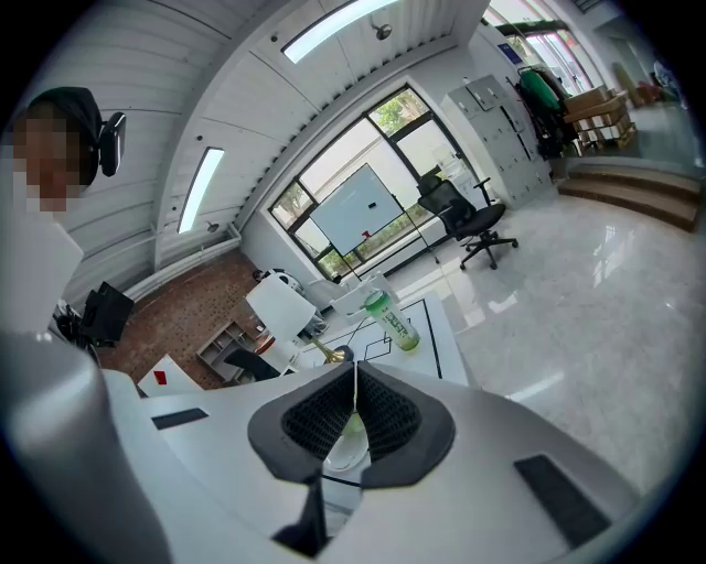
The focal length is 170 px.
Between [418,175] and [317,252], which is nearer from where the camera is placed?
[418,175]

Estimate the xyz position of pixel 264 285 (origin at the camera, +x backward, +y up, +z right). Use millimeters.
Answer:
(-426, -13, -250)

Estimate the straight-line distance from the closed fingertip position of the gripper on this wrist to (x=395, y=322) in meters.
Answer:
0.289

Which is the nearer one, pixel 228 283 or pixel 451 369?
pixel 451 369

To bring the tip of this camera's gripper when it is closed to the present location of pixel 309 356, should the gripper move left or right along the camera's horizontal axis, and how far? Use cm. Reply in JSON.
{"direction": "left", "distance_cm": 21.0}

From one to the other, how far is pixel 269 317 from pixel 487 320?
55.63 inches

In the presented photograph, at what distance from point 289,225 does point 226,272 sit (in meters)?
1.653

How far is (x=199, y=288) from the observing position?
232.7cm

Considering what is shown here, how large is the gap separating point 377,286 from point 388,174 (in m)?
2.558

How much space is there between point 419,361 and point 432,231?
257.4 centimetres

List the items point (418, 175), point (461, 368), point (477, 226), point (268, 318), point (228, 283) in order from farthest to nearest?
point (228, 283) → point (418, 175) → point (477, 226) → point (268, 318) → point (461, 368)

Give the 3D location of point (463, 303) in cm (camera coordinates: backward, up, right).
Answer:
(-134.7, -20.3, 98.9)

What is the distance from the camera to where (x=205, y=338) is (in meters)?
2.051

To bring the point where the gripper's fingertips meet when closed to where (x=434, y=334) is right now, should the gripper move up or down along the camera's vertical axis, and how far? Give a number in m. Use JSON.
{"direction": "down", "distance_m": 0.085}

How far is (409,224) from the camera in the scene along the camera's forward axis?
285.3cm

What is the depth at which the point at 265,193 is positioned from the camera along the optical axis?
2689 millimetres

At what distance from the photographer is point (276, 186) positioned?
267.5 centimetres

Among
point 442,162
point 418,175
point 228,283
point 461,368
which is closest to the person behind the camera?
point 461,368

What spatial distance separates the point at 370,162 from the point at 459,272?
2.299 metres

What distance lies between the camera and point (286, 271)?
11.629ft

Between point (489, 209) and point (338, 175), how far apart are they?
96.51 inches

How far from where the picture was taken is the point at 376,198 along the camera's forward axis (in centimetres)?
221.1

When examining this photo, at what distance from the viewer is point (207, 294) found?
241.6 centimetres

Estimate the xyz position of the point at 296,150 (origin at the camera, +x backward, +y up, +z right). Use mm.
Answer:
(-2231, 2147, -958)

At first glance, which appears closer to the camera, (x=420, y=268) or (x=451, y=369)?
(x=451, y=369)

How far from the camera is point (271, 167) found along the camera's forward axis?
2.415 m

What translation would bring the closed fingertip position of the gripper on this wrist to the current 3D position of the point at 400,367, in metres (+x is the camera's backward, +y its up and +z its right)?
(-0.278, -0.165, 0.124)
